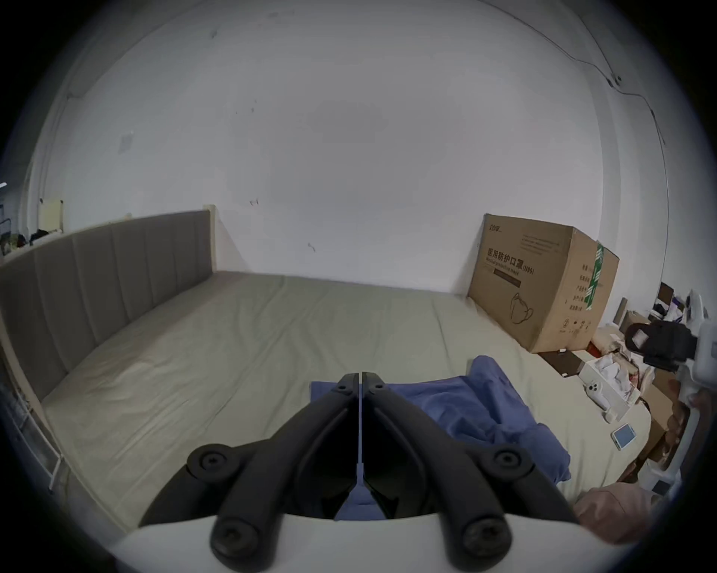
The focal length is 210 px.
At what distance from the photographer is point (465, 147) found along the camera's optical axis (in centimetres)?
89.4

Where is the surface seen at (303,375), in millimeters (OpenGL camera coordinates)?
(-127, -203, -453)

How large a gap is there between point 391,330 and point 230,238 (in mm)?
981

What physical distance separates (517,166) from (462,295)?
0.882m

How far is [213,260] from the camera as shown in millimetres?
1026

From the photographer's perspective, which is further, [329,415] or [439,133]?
[439,133]

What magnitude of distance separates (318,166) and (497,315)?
1.135 metres

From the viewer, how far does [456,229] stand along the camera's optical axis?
41.65 inches

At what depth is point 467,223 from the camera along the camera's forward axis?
104.5 cm

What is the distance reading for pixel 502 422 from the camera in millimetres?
328

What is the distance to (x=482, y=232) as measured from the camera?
106.1 centimetres

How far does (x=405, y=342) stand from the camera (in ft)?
2.080

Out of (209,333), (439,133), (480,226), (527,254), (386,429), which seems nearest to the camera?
(386,429)

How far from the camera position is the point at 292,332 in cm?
61.6

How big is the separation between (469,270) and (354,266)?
2.195 ft

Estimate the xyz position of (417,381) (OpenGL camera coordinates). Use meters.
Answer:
(0.143, -0.230, -0.473)

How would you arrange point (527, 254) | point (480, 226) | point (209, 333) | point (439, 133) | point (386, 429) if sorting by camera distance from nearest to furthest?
1. point (386, 429)
2. point (209, 333)
3. point (527, 254)
4. point (439, 133)
5. point (480, 226)

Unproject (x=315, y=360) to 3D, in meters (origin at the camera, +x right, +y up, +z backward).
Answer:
(-0.109, -0.184, -0.512)

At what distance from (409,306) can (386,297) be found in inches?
4.93

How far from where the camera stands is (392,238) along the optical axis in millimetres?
1068

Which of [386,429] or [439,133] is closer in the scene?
[386,429]

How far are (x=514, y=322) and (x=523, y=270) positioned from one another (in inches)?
8.92

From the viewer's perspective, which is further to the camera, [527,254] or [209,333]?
[527,254]
